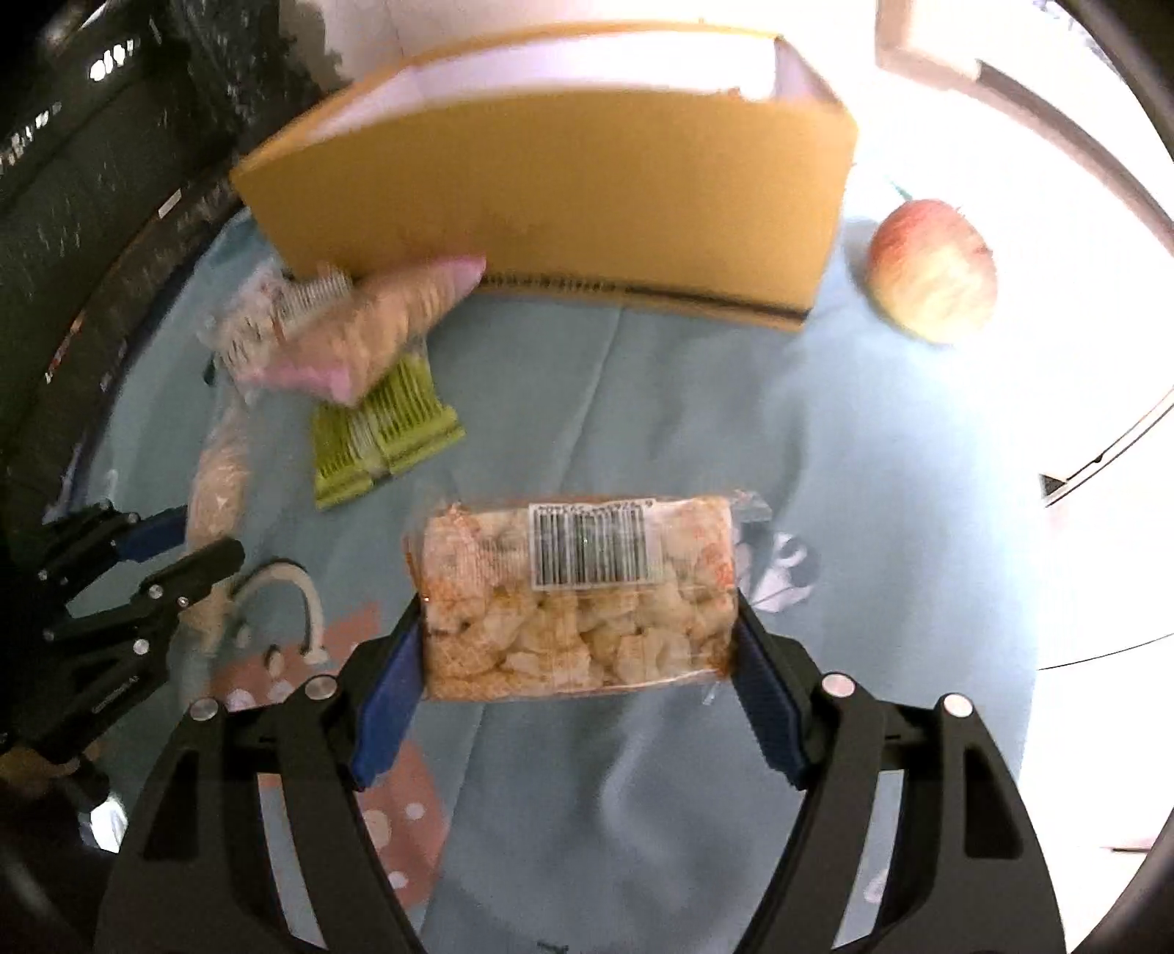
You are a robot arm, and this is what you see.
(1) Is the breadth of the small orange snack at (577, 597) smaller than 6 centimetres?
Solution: Yes
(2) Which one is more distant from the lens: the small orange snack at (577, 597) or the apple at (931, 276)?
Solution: The apple, it's more distant.
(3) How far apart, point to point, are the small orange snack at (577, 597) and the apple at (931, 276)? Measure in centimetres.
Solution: roughly 21 centimetres
